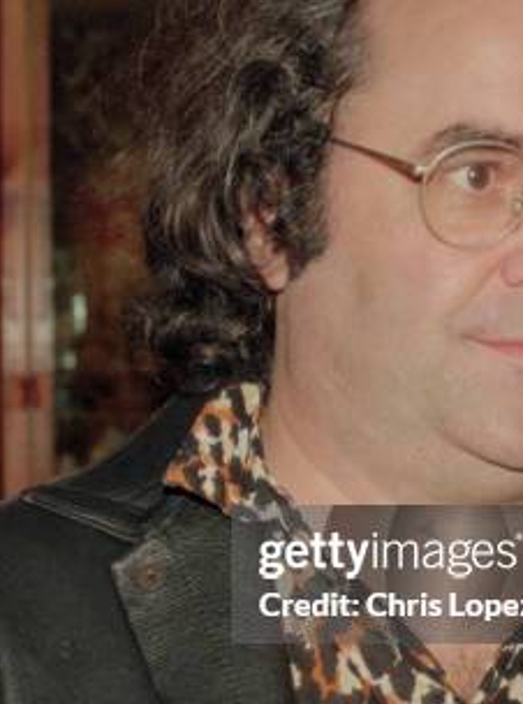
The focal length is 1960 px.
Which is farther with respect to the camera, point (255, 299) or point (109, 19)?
point (109, 19)

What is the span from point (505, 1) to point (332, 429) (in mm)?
256

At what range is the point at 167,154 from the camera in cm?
133

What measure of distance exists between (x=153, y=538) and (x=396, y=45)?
0.31 meters

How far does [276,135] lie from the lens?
1.19 m

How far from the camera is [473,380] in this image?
40.1 inches

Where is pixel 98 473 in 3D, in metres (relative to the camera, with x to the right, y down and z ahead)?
(-0.10, 0.07, 1.16)

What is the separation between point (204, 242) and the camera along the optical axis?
1272 millimetres

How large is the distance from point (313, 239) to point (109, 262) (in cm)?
191

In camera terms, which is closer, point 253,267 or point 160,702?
point 160,702

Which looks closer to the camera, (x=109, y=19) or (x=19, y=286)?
(x=19, y=286)

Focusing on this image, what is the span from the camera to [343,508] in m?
1.11

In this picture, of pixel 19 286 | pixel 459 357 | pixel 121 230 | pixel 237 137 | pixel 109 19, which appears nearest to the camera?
pixel 459 357

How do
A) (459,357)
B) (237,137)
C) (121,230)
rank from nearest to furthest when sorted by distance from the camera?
(459,357) < (237,137) < (121,230)

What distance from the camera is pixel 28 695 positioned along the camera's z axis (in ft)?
3.41

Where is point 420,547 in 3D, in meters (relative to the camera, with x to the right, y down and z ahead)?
(0.09, 0.11, 1.10)

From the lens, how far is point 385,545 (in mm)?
1097

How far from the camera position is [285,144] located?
3.87ft

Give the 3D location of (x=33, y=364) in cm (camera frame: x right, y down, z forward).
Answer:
(-38, 2, 329)

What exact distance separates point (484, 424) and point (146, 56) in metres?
0.51

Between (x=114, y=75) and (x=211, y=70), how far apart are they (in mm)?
264

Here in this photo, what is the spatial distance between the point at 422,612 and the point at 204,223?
319 mm

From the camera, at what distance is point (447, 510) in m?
1.08
